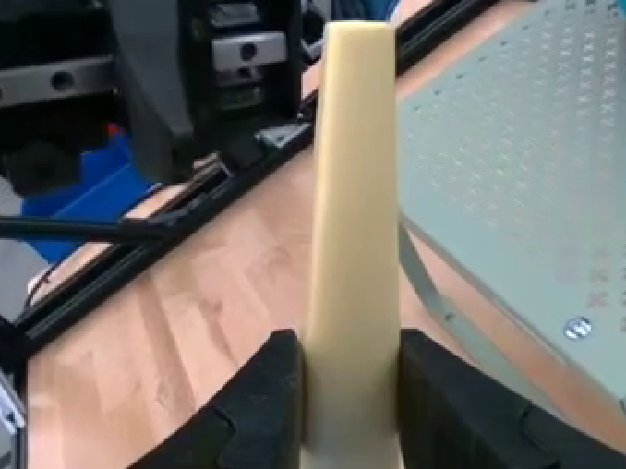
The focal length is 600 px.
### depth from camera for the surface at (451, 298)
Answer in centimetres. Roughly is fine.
45 cm

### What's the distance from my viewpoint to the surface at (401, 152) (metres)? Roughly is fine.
0.35 m

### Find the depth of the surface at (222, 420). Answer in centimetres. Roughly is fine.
7 cm

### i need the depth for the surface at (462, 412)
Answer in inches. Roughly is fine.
3 in

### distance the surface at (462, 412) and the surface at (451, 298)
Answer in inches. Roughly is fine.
15 in

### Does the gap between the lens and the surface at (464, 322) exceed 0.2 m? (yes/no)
Yes

